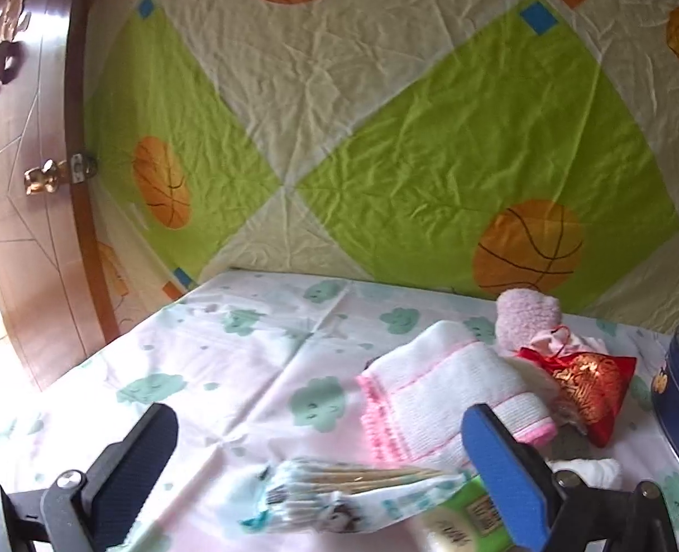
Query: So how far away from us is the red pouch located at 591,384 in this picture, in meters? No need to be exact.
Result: Measured from the camera, the red pouch located at 591,384 is 0.22 meters away.
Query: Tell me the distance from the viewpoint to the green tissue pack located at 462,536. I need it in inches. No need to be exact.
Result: From the viewpoint of this photo, the green tissue pack located at 462,536 is 5 inches away.
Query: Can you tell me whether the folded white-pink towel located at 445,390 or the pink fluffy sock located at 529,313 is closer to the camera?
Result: Comparing the folded white-pink towel located at 445,390 with the pink fluffy sock located at 529,313, the nearer to the camera is the folded white-pink towel.
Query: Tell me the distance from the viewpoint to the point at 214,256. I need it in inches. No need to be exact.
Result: The point at 214,256 has a depth from the camera of 21 inches.
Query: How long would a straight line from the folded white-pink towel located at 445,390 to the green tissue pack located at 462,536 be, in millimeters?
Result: Straight-line distance, the folded white-pink towel located at 445,390 to the green tissue pack located at 462,536: 93 millimeters.
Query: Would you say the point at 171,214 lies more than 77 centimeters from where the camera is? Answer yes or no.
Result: no
